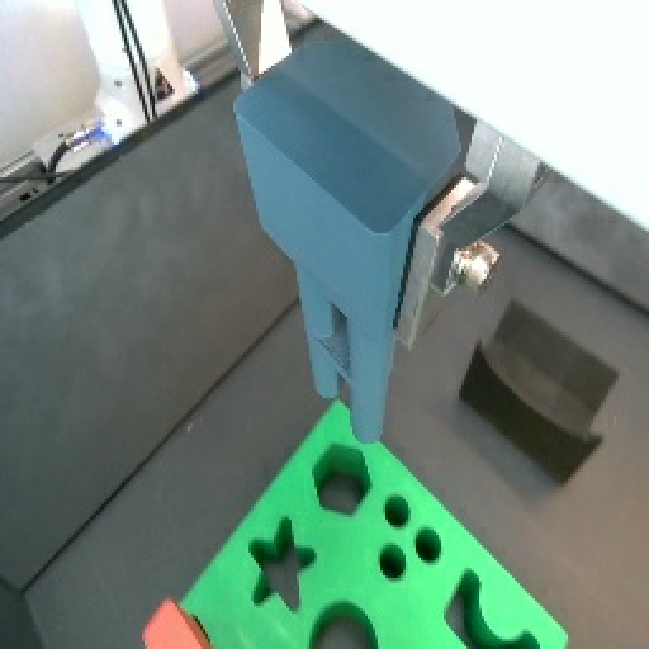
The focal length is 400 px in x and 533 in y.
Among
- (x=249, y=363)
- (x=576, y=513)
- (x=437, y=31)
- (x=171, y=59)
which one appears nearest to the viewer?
(x=437, y=31)

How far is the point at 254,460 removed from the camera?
420 mm

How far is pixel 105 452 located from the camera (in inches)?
15.77

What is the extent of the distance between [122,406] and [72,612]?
14.4 cm

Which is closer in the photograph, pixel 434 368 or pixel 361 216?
pixel 361 216

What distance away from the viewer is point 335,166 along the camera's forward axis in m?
0.126

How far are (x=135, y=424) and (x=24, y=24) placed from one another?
0.637 metres

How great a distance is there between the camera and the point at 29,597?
367 millimetres

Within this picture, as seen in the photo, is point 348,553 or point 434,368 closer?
point 348,553

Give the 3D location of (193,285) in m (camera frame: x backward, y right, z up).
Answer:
(-0.446, -0.138, 0.035)

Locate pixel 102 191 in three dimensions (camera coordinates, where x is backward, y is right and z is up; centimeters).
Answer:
(-39.8, -21.6, 10.3)

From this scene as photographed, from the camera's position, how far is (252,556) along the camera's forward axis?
1.109 feet

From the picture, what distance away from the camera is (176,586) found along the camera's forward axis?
36.5 cm

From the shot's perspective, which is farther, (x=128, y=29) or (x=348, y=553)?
(x=128, y=29)

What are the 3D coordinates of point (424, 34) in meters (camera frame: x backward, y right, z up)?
(-0.078, 0.021, 0.043)

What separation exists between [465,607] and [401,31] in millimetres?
361

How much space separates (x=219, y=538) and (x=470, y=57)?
0.386 metres

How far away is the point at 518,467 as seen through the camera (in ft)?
1.323

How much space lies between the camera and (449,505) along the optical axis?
1.276 feet

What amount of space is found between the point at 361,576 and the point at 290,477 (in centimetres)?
8.7

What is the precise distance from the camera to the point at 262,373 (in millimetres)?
470

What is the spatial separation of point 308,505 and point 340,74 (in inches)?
10.84

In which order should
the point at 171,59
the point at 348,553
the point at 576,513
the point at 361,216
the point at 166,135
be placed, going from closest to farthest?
the point at 361,216, the point at 348,553, the point at 576,513, the point at 166,135, the point at 171,59
